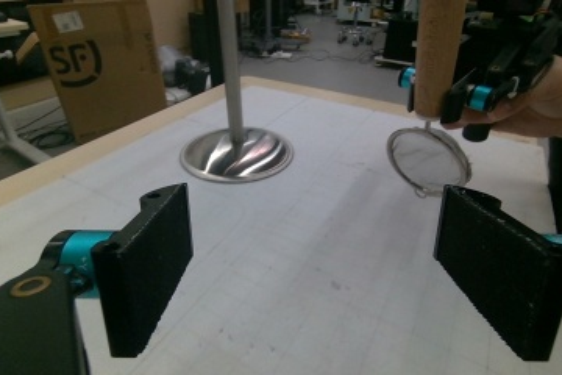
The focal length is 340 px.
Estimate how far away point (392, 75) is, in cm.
285.1
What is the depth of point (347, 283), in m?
0.277
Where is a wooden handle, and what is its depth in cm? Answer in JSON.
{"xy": [437, 67], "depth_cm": 20.3}
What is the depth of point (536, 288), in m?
0.062
